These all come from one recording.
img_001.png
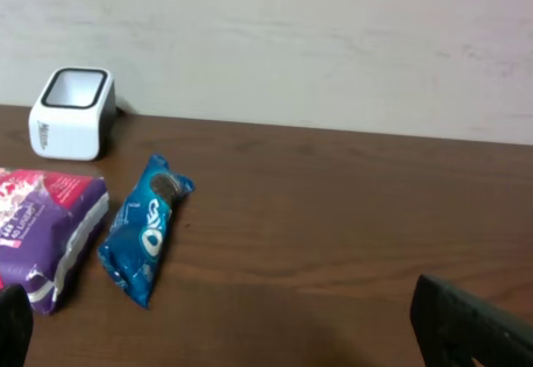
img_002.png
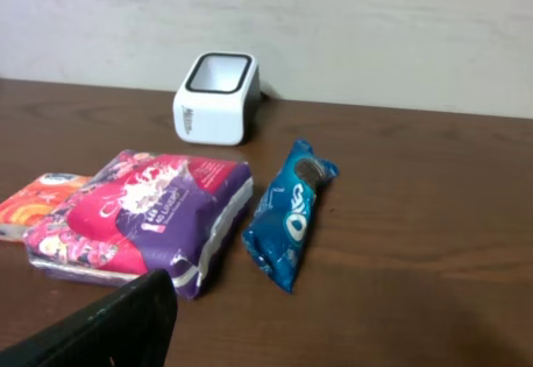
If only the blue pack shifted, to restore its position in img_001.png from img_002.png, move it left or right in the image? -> Left
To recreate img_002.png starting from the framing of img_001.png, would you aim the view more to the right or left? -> Left
